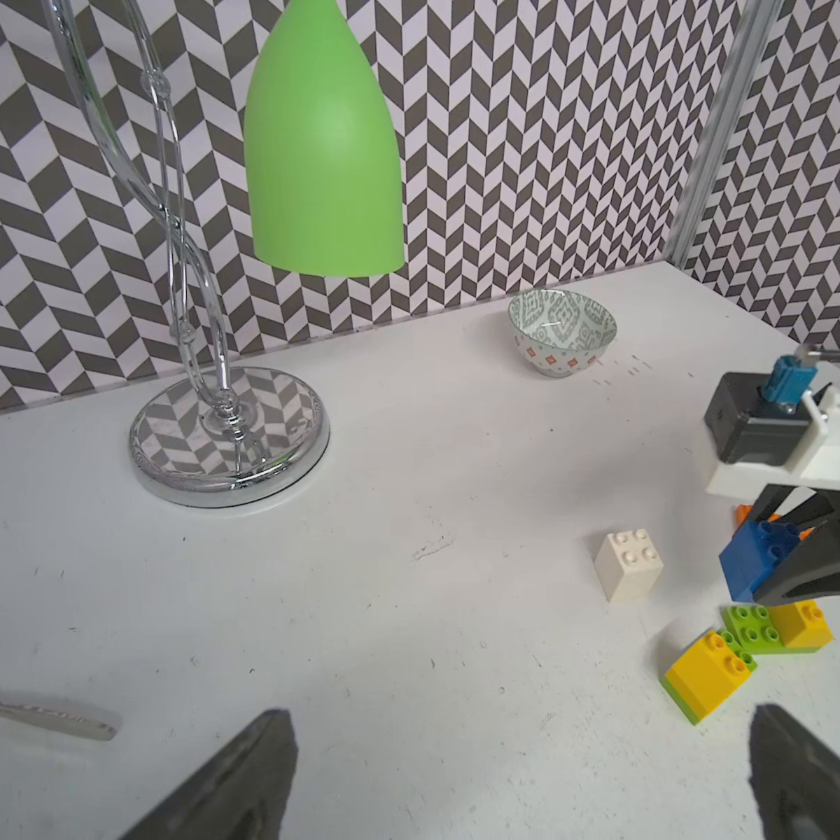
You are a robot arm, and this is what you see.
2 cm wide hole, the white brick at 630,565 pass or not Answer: No
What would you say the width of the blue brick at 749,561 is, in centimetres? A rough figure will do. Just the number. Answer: 3
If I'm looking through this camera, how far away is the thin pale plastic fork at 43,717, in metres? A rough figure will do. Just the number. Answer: 0.24
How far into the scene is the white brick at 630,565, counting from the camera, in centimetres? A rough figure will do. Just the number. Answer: 32
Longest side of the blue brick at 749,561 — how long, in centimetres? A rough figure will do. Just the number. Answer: 5
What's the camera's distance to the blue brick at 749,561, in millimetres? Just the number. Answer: 288
